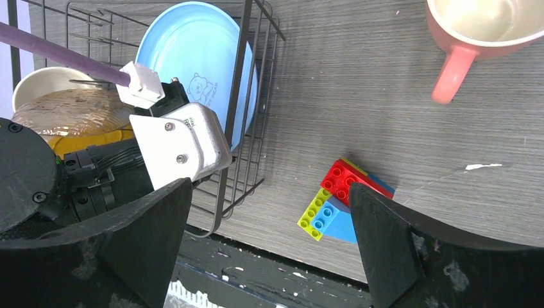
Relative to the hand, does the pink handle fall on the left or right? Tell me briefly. Right, no doubt.
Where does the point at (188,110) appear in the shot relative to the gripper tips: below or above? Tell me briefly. The point at (188,110) appears above the gripper tips in the shot.
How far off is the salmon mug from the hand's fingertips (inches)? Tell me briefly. My estimate: 9.3 in.
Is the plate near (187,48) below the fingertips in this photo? No.
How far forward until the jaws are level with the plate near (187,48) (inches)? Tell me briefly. About 9.6 in.
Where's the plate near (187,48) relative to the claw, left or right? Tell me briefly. Left.
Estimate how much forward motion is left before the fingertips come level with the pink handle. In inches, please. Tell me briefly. Approximately 3.0 in.
